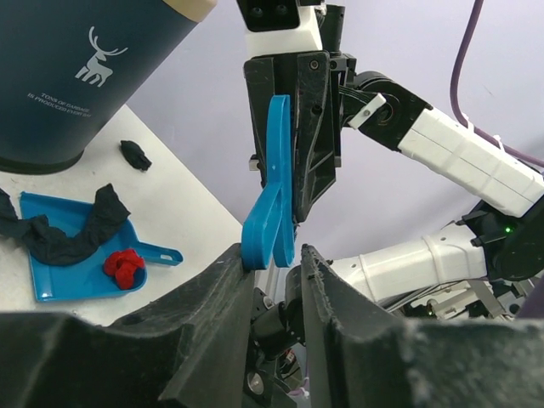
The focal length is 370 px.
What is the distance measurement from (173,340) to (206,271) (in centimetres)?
5.5

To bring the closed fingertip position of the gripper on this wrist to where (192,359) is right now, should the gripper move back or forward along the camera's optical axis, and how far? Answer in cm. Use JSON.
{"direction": "back", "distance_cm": 8.4}

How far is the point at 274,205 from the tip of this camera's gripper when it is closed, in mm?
23

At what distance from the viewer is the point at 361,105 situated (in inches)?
13.59

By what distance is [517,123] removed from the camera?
26.99 inches

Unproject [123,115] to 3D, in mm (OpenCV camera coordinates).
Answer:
(-256, -154, 649)

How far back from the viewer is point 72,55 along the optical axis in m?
0.327

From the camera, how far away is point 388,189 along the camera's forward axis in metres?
0.742

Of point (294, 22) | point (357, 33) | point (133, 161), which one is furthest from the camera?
point (357, 33)

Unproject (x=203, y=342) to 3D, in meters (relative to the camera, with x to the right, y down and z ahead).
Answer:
(-0.014, 0.028, 0.073)

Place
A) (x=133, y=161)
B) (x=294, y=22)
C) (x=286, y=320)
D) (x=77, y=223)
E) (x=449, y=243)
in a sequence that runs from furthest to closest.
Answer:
(x=133, y=161) > (x=286, y=320) > (x=449, y=243) > (x=77, y=223) > (x=294, y=22)

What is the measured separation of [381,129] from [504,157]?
14.7 centimetres

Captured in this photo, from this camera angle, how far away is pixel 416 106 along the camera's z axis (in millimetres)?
355

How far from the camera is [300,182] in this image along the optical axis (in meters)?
0.247

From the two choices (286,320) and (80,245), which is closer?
(80,245)

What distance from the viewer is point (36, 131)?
14.72 inches

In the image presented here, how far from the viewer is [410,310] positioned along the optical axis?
56.57 inches

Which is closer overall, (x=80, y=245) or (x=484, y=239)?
(x=80, y=245)

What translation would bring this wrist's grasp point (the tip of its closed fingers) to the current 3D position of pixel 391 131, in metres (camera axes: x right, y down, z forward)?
(0.119, -0.092, 0.216)

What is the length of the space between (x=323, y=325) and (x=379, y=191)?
2.326ft

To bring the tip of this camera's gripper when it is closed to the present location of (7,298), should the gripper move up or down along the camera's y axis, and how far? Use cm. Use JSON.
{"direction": "down", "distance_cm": 6.1}

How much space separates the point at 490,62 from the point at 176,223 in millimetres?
621

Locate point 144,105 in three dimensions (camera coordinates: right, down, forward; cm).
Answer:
(-24.6, -18.9, 72.1)

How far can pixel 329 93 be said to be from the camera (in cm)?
27.7

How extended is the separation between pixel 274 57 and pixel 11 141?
0.280 meters

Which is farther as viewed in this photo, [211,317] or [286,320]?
[286,320]

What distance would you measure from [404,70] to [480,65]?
14.3cm
